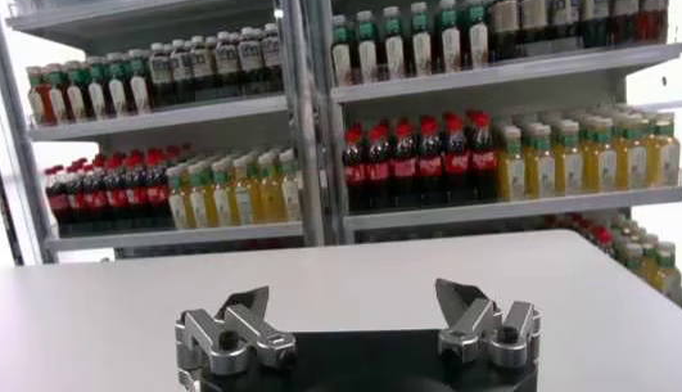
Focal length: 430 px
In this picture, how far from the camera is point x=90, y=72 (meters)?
In camera coordinates, point x=90, y=72 has a depth of 1.332 meters.
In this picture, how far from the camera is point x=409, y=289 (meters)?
In camera coordinates, point x=409, y=289 has a depth of 0.540 meters.
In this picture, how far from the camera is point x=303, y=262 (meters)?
In camera coordinates, point x=303, y=262 has a depth of 0.681 meters.
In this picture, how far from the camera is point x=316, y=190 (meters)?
In camera coordinates, point x=316, y=190 has a depth of 1.118 meters.
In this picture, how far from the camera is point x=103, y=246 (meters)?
In camera coordinates, point x=103, y=246 has a depth of 1.362 meters.
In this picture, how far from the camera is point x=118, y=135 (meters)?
In camera coordinates, point x=118, y=135 has a depth of 1.657 meters.
